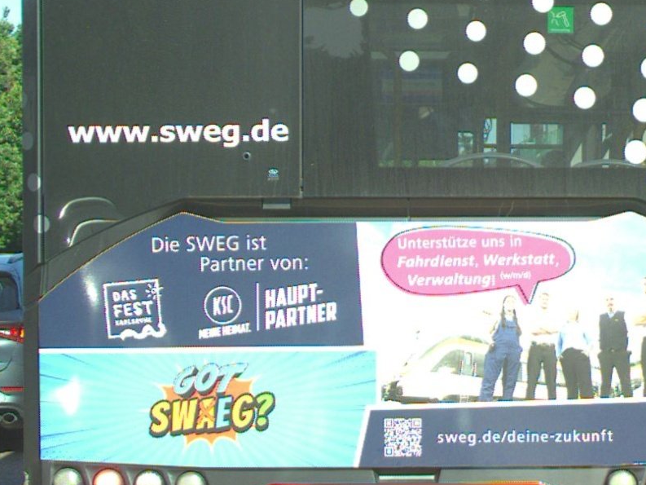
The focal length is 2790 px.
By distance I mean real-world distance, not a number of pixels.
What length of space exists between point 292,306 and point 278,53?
82 centimetres

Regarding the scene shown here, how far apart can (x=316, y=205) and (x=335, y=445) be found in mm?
773

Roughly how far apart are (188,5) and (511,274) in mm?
1362

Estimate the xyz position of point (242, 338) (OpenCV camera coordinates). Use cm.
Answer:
(-26, 31, 905)

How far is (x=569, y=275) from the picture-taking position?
900cm

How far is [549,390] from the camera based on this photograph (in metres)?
9.02

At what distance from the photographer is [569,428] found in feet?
29.6

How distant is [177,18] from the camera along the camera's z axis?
9.10 metres

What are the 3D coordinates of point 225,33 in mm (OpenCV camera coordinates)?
(-315, -673, 9068)

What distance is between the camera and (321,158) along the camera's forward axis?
903 cm

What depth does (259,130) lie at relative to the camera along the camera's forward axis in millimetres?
9067

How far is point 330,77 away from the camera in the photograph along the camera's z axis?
29.8ft

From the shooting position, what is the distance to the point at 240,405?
905cm

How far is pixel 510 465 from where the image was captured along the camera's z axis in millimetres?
9020

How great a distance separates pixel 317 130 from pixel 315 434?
0.98 m

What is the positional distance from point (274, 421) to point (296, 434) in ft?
0.28

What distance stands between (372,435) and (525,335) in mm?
588

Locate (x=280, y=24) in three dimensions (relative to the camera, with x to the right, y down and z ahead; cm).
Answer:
(-14, -70, 907)
